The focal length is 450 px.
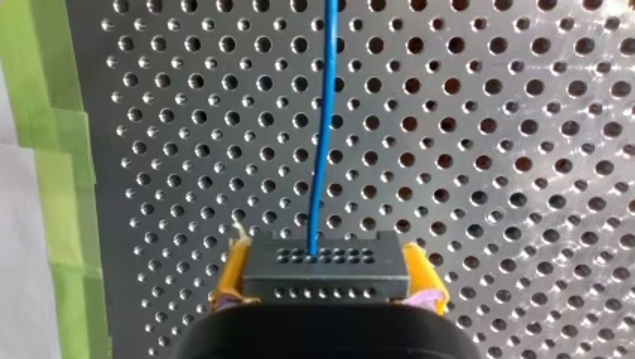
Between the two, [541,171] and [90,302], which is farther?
[90,302]

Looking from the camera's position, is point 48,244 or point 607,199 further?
point 48,244

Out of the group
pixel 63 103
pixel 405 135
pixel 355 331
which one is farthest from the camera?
pixel 63 103

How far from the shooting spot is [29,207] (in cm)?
30.4

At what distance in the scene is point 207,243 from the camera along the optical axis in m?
0.29

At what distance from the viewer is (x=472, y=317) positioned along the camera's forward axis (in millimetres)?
276

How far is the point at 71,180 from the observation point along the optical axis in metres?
0.29

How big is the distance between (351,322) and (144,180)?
0.778ft

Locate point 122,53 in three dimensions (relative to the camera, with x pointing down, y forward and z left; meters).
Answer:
(-0.079, 0.258, 0.112)

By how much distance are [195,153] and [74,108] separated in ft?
0.26

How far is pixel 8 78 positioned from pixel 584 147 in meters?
0.33

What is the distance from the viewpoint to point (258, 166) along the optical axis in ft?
0.88

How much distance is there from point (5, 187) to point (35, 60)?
9.2cm

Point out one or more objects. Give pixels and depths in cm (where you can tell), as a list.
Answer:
- blue cable (322,135)
- worktop (526,150): 23.9 cm

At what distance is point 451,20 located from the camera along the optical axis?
225 millimetres

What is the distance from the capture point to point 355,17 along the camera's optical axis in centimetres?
23.2

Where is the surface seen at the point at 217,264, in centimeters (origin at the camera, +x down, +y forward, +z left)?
(4.7, 29.4, 6.6)

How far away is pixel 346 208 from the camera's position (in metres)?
0.27
